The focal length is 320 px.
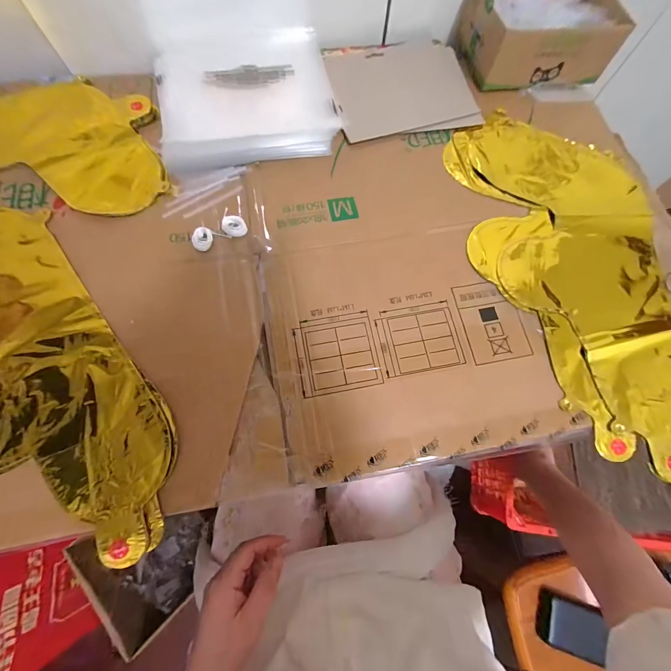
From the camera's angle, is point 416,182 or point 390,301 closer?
point 390,301

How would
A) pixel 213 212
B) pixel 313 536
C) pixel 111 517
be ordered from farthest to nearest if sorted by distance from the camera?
pixel 313 536 > pixel 213 212 > pixel 111 517

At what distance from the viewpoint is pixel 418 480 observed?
0.422 m

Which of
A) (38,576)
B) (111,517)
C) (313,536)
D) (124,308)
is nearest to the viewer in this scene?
(111,517)

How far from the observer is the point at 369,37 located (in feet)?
1.855

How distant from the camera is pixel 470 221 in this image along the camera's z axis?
1.253ft

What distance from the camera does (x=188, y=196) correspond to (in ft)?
1.268

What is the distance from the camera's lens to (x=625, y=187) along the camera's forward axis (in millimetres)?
408

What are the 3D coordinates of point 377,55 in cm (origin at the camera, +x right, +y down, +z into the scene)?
(6.3, -42.5, 48.1)

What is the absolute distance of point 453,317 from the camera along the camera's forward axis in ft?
1.136

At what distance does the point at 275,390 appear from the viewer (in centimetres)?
31.6

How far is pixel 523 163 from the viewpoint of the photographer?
0.415 meters

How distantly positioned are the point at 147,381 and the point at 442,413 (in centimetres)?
29.3

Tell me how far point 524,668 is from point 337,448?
59.5 cm

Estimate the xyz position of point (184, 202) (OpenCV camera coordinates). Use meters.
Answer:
(-0.183, -0.161, 0.384)

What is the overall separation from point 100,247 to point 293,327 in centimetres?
24.1

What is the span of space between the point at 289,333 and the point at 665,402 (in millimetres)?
393

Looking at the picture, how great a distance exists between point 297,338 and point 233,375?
74 millimetres

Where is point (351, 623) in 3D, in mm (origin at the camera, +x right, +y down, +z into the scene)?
(17, 292, 322)

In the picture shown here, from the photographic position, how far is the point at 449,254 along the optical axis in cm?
36.7

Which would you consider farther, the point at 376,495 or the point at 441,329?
the point at 376,495

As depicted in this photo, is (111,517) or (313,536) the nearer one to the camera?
(111,517)

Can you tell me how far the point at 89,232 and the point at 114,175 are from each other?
0.258ft
